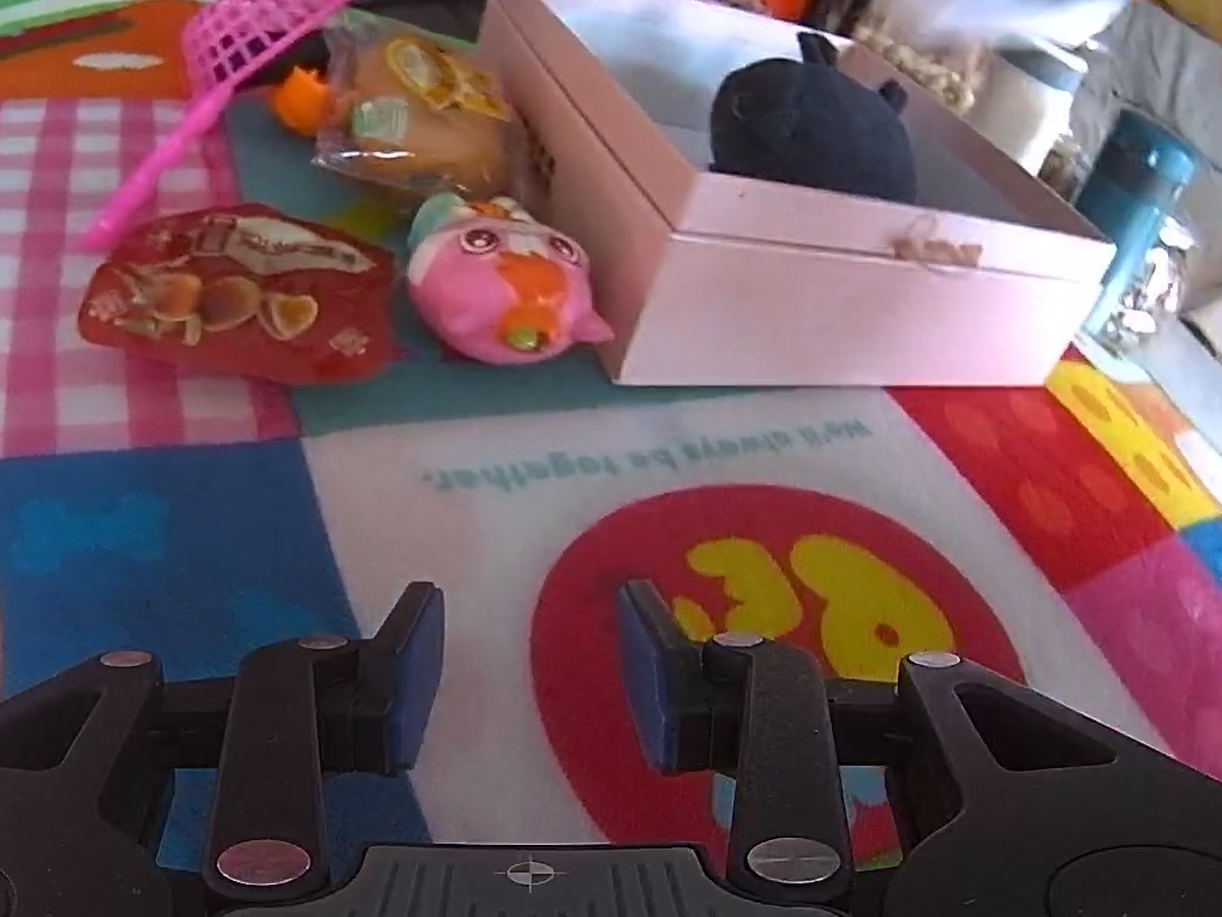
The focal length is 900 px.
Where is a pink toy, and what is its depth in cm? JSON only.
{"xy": [501, 295], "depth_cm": 22.0}
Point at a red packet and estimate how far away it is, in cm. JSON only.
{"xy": [238, 300], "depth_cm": 21.7}
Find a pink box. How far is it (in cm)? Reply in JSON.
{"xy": [810, 265], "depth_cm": 24.4}
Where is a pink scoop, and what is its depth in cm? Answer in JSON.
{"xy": [238, 71], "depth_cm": 29.1}
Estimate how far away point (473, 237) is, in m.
0.23
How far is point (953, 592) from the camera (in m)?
0.22
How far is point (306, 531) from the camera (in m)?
0.19
